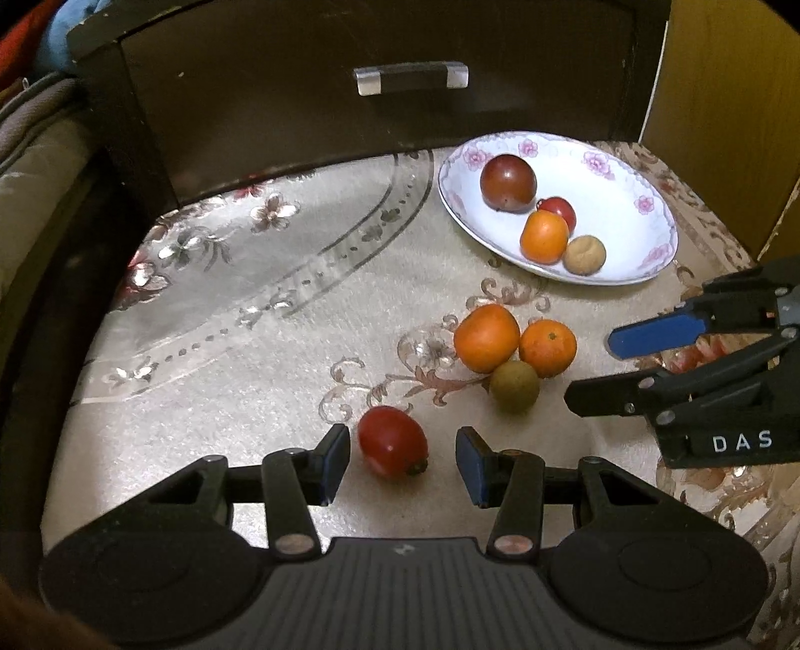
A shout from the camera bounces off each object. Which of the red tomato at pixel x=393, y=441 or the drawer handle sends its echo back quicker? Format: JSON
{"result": "the red tomato"}

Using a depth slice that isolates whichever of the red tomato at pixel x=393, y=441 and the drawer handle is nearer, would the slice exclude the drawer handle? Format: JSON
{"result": "yes"}

